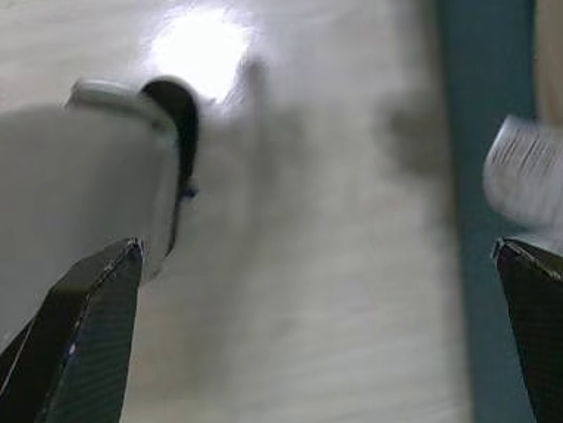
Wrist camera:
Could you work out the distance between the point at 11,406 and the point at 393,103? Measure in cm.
61.7
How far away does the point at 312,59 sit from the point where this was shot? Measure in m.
0.637
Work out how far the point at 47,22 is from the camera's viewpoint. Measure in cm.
61.3
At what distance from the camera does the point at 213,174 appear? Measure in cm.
65.7
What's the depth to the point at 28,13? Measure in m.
0.610
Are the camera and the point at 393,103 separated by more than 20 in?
yes
